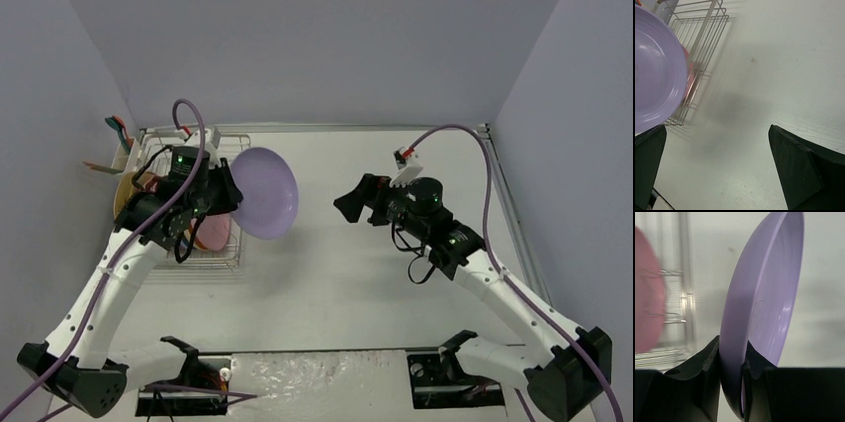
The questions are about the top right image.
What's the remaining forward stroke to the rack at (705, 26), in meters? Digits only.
0.359
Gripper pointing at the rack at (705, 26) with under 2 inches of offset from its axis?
no
